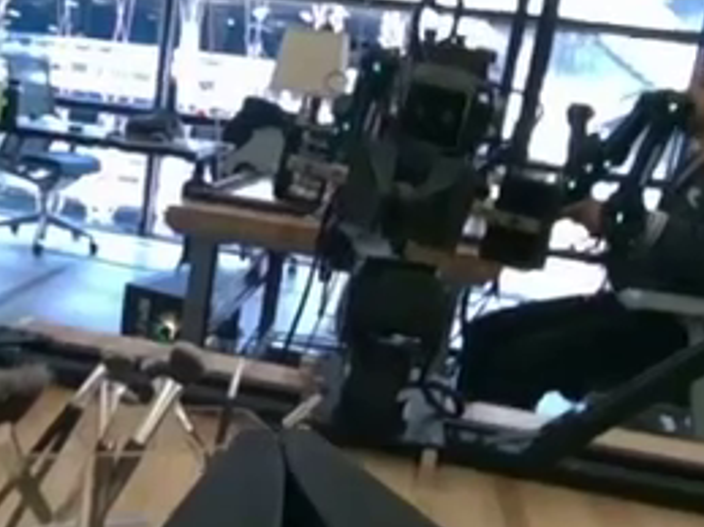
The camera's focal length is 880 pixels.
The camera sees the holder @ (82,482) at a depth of 0.489 m.
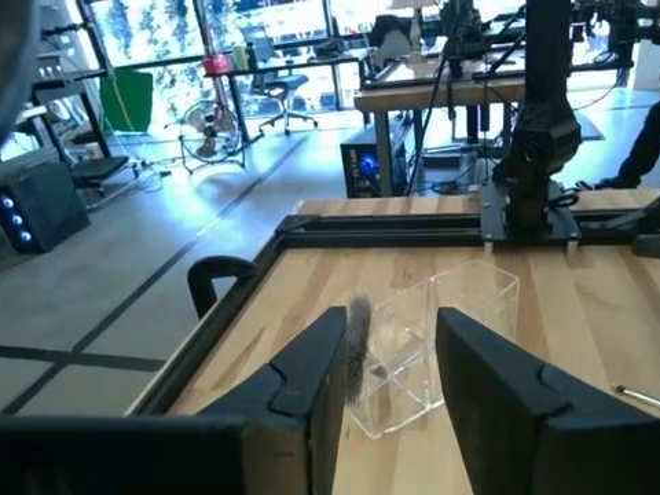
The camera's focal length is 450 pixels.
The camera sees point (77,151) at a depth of 4.337 m.
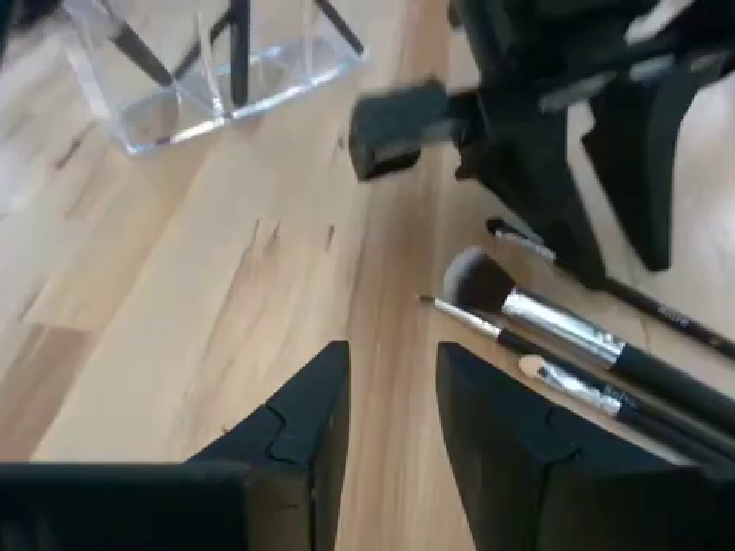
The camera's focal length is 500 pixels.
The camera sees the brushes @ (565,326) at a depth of 0.198 m.
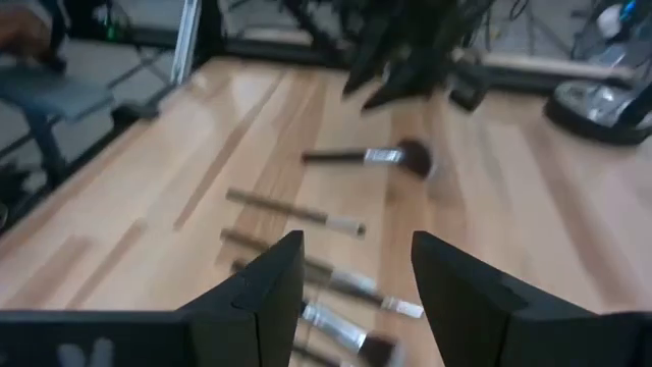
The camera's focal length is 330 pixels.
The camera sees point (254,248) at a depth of 0.280 m.
